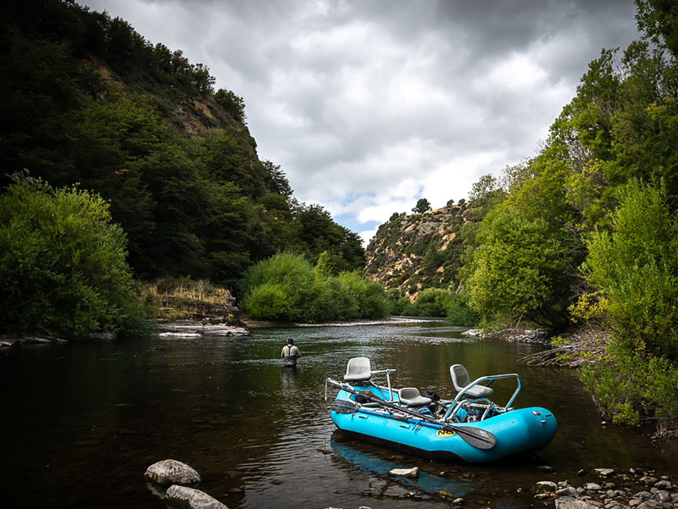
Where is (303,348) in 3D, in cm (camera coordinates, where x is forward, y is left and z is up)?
(2720, 211, -569)

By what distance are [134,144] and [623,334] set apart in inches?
1851

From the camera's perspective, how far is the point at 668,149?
16583 millimetres

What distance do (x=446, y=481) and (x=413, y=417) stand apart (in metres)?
1.50

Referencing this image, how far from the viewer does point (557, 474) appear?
24.2 feet

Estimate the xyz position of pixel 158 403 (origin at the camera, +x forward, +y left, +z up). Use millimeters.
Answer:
(12521, 4953, -4091)

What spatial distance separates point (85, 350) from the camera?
2306 centimetres

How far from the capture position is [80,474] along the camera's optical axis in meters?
7.45

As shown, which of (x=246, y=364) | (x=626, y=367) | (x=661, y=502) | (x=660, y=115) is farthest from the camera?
(x=246, y=364)

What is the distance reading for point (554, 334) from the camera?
28924mm

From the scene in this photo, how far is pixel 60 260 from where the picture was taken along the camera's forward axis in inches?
1004

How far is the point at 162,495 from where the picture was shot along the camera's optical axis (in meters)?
6.63

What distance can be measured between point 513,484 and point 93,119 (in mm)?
49581

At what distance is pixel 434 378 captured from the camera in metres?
16.5

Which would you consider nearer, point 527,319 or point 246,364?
point 246,364

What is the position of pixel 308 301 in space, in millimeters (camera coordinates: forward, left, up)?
(53622, 3556, -5554)

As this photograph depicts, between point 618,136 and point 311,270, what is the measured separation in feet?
136

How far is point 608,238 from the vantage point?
12.7 meters

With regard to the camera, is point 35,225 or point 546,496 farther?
point 35,225

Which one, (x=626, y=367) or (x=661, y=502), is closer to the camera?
(x=661, y=502)

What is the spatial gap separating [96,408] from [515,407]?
1098 cm

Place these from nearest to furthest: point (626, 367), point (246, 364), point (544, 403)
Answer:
point (626, 367) < point (544, 403) < point (246, 364)

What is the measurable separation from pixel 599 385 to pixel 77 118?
41813mm
